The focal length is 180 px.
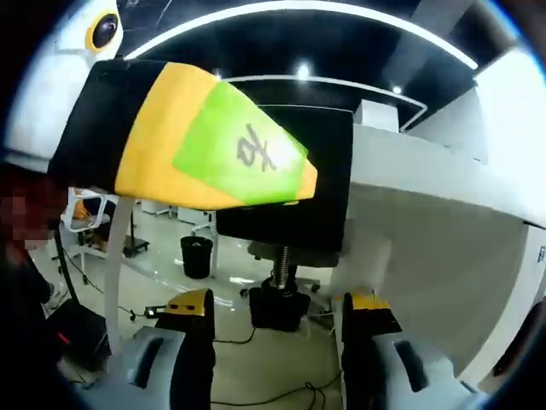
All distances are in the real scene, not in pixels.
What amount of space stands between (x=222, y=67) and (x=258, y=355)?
3.776m

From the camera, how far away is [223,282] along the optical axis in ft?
4.043

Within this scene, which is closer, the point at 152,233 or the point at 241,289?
the point at 241,289

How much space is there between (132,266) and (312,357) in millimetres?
1473

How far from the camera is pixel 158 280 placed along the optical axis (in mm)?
1008

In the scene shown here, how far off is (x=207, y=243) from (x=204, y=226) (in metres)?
1.312

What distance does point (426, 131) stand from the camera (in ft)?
7.933

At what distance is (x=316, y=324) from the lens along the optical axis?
2.798ft

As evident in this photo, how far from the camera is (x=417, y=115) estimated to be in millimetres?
2581

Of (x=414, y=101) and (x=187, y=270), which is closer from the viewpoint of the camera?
(x=187, y=270)

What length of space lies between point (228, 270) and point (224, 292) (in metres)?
0.365

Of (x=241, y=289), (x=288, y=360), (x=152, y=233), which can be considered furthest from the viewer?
(x=152, y=233)

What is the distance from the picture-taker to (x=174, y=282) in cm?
105.8

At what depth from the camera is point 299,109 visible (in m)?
0.061

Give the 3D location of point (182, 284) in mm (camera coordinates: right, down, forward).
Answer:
(-699, 562, 1070)

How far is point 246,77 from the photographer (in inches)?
102.72

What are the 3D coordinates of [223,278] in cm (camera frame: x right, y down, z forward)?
(-44.7, 57.2, 127.8)

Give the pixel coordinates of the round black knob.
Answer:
(278, 301)
